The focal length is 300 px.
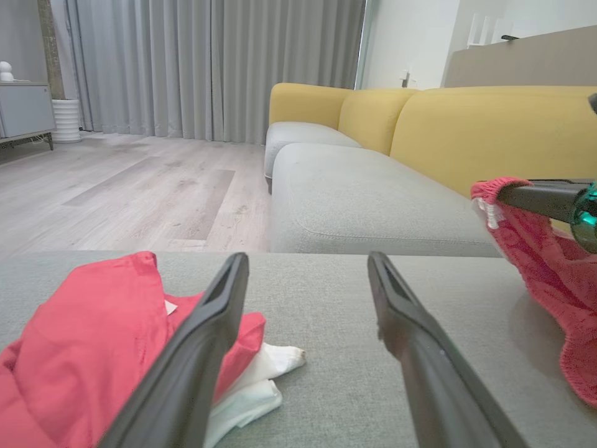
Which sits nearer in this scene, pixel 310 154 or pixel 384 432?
pixel 384 432

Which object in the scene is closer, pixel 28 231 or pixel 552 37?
pixel 552 37

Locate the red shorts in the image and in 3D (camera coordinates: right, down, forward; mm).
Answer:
(592, 336), at (228, 87, 217)

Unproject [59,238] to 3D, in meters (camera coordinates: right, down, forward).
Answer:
(-0.891, 0.052, 1.130)

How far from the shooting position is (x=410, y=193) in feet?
2.51

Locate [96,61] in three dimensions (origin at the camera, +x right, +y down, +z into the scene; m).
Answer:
(-2.026, -1.636, 3.091)

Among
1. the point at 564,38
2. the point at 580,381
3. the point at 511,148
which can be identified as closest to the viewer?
the point at 580,381

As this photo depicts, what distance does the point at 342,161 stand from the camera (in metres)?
1.09

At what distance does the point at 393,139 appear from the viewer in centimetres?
157.0

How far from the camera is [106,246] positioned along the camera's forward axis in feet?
3.62

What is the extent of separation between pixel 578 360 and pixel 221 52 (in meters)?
3.65

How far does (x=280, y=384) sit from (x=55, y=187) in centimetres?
193.1

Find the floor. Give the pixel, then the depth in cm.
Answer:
[94,186], 169.9 cm

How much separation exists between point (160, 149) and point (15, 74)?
1188 mm

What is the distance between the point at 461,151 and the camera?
3.308 feet

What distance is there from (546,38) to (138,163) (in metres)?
2.36

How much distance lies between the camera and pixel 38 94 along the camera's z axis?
85.74 inches

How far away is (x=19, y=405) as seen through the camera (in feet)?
0.44

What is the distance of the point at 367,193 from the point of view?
2.427ft
